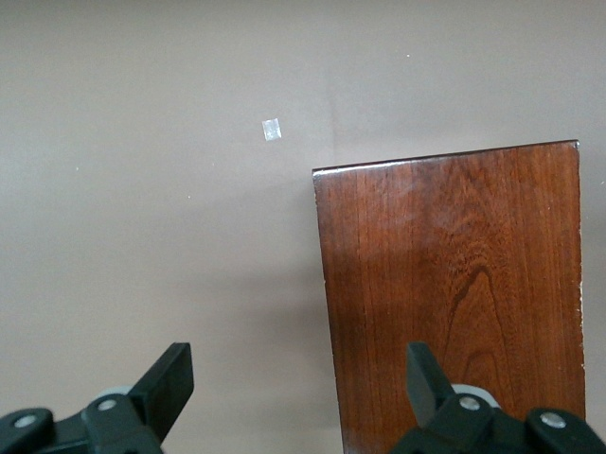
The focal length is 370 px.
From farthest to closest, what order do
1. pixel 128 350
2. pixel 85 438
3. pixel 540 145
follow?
pixel 128 350 > pixel 540 145 > pixel 85 438

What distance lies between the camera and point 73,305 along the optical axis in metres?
0.605

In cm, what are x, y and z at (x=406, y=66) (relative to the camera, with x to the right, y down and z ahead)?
(15.0, -24.5, 54.2)

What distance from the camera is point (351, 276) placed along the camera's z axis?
0.369 m

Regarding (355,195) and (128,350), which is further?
(128,350)

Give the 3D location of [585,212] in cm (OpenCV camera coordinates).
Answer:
(43.1, -2.9, 56.0)

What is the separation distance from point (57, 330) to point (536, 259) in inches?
27.85

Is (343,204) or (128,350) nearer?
(343,204)

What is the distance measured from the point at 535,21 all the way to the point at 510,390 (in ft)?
1.669

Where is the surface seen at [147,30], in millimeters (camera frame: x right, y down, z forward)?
(-240, -303, 549)

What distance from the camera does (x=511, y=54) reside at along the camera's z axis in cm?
53.5

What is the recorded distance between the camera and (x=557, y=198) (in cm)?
35.4

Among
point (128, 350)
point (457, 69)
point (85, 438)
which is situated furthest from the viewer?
point (128, 350)

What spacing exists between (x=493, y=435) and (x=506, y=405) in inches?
14.07

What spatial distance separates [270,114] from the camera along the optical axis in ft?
1.830

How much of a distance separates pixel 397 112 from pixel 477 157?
0.229 m

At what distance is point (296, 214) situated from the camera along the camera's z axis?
1.885 feet

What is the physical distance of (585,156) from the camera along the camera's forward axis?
0.549 meters

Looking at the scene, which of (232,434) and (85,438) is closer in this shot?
(85,438)

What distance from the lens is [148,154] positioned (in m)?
0.571

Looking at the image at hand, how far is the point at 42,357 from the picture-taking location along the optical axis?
2.027ft

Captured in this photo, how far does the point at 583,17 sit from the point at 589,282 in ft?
1.296

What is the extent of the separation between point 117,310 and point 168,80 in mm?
378
